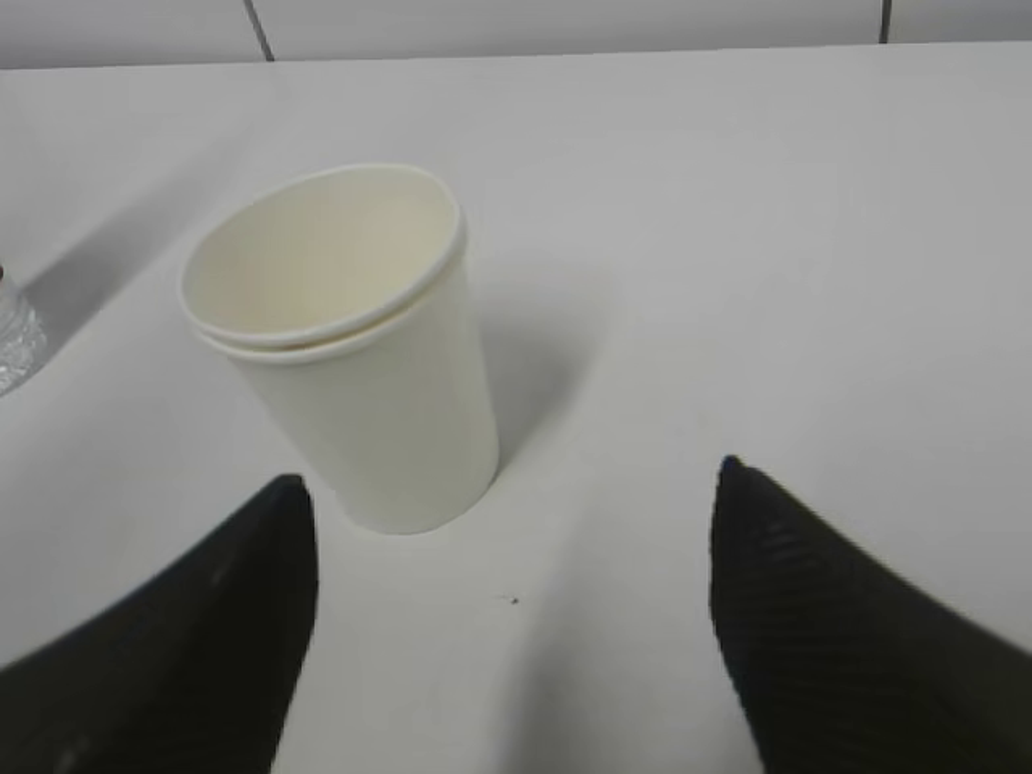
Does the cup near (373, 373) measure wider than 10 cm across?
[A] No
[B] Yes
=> [A]
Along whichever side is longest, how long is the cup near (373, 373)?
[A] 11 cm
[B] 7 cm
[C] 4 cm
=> [A]
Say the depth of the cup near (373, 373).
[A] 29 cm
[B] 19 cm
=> [B]
